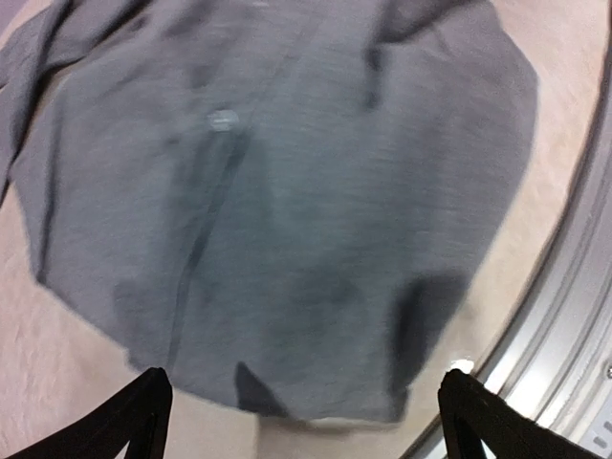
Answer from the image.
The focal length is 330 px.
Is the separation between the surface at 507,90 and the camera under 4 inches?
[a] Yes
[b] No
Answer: b
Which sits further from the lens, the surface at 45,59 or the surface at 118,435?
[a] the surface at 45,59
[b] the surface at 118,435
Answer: a
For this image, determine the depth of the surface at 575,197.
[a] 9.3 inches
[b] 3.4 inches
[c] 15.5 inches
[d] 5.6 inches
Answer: d
